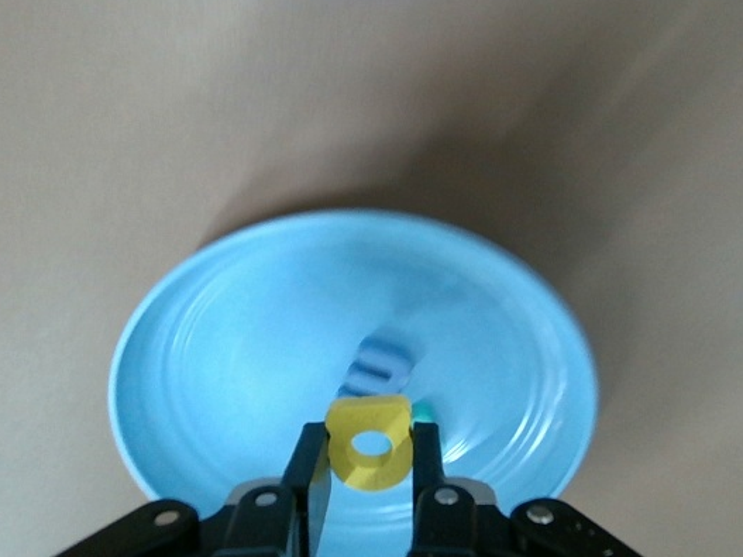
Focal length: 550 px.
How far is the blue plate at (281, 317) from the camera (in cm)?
20.9
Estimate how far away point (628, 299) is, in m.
0.228
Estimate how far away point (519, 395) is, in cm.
24.0
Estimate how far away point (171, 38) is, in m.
0.178
